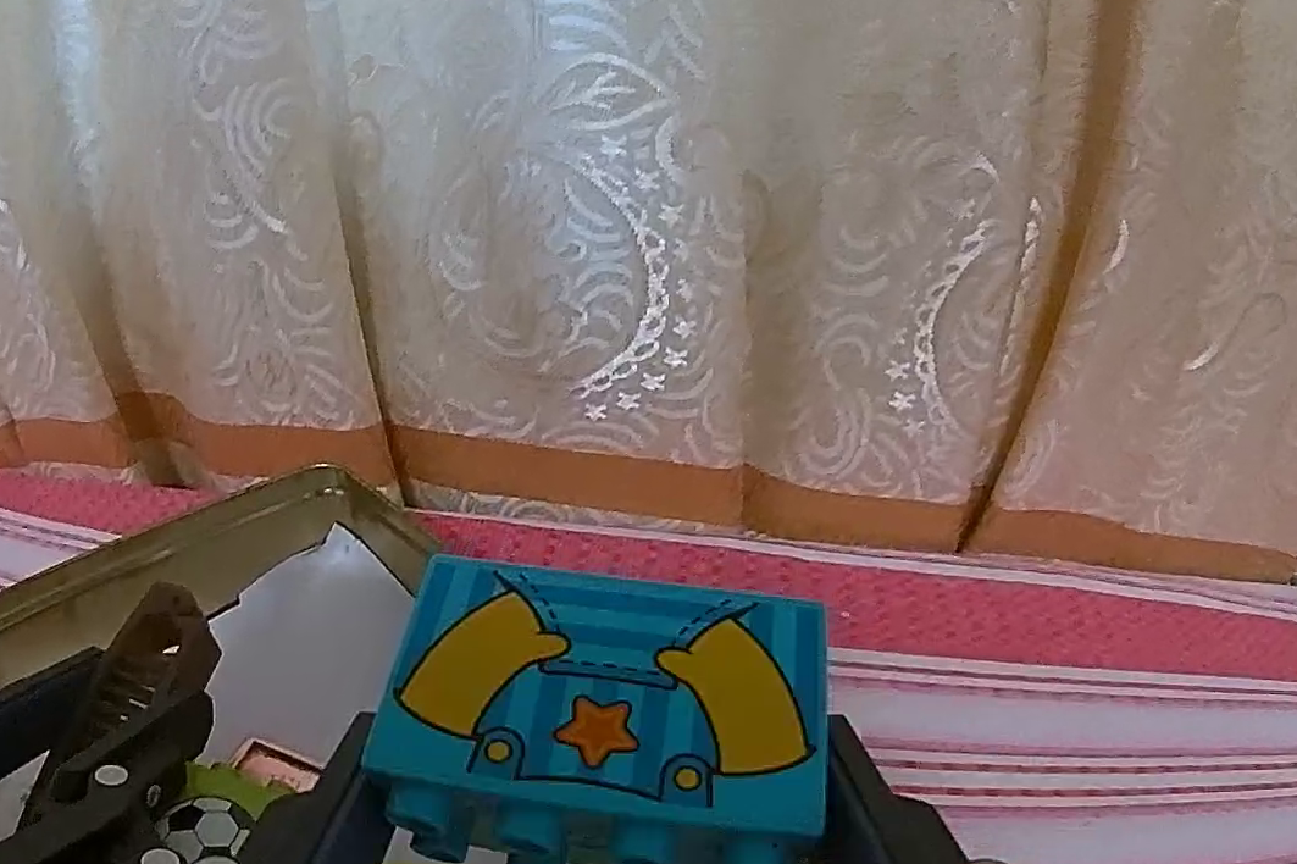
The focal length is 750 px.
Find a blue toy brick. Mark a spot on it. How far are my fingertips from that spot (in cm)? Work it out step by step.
Where the fingertips would meet: pixel (602, 737), depth ≈ 12.9 cm
Blue toy brick: pixel (638, 729), depth ≈ 9.9 cm
Ahead = object depth − fingertip depth = 9.9 − 12.9 = -3.0 cm
Right of the fingertips ≈ 0.5 cm
Down from the fingertips ≈ -1.0 cm
Straight-line distance = √(ahead² + right² + down²) = √((-3.0)² + 0.5² + (-1.0)²) = 3.2 cm
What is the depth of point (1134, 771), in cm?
21.3
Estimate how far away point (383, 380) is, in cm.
31.9
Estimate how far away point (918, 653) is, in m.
0.269
